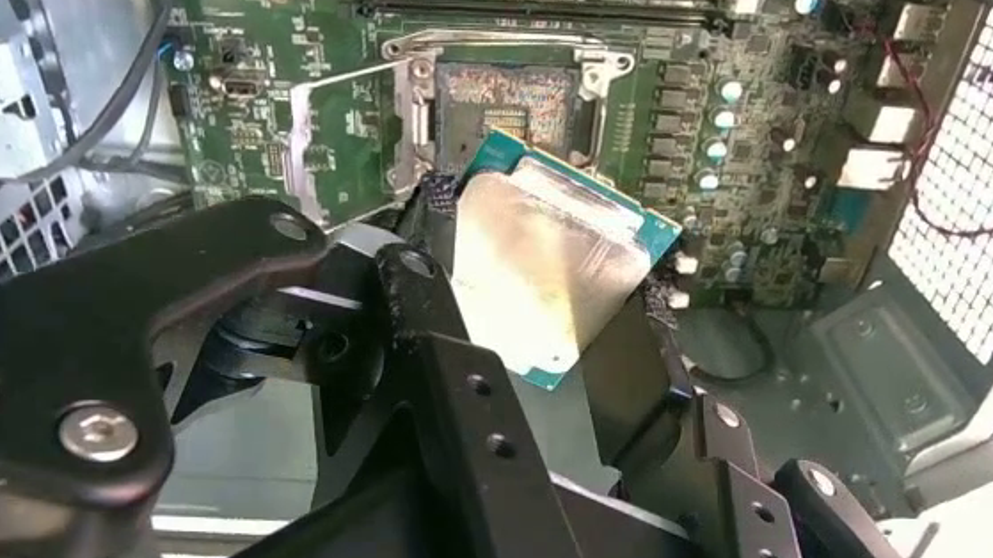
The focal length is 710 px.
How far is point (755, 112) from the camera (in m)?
0.298
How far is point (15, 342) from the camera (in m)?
0.064
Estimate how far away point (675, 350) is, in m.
0.134
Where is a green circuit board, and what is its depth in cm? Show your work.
Location: (594, 22)
Edges: (171, 97), (844, 97)
Size in pixels = 844 - 171 = 673 px
Actual size ≈ 28.2 cm
Distance from the camera = focal length × actual size / size in pixels = 710 × 28.2 / 673 = 29.8 cm
